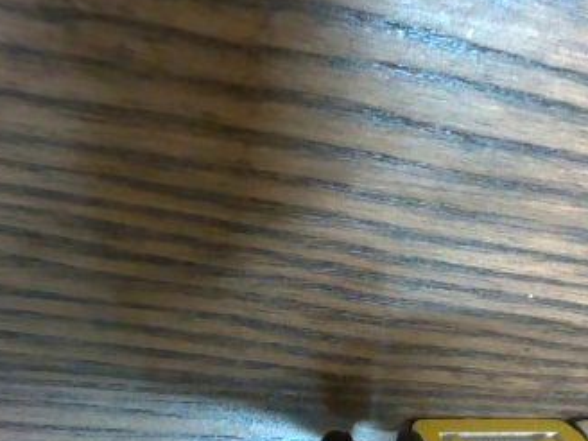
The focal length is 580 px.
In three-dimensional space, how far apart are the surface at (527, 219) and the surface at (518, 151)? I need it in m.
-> 0.011 m.
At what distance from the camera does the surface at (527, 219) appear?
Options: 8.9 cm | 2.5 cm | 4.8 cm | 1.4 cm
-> 8.9 cm
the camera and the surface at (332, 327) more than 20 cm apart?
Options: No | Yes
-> No
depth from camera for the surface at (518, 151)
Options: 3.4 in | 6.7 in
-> 3.4 in
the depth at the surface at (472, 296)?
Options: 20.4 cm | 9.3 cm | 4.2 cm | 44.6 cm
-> 9.3 cm
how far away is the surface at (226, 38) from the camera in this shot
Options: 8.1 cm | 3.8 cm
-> 8.1 cm
